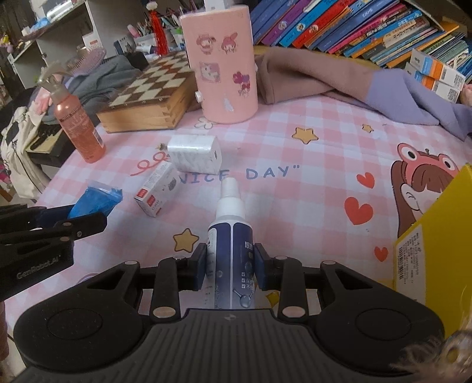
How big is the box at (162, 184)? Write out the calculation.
True size: about 5.8 cm
Opposite edges: (143, 210), (175, 167)
Apparent size = sqrt((175 - 143)^2 + (210 - 167)^2) = 54 px
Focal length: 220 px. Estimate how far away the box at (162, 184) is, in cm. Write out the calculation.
Depth = focal length * true size / apparent size = 220 * 5.8 / 54 = 23.6 cm
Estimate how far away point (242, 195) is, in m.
0.231
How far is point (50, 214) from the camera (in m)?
0.152
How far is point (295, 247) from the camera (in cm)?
19.0
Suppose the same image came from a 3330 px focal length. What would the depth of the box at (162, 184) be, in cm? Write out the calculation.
Depth = focal length * true size / apparent size = 3330 * 5.8 / 54 = 357.7 cm
